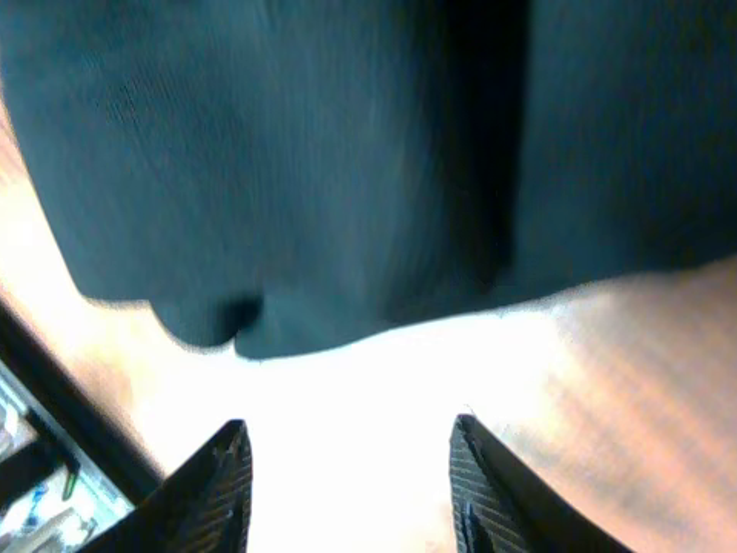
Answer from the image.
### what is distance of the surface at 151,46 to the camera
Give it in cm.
10.2 cm.

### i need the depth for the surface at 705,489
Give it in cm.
12.4 cm.

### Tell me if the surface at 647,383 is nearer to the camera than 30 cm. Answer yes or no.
Yes.

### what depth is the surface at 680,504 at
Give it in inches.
5.1 in.

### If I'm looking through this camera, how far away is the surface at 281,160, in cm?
10.5 cm.

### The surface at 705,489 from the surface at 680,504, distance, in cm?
0.8 cm.

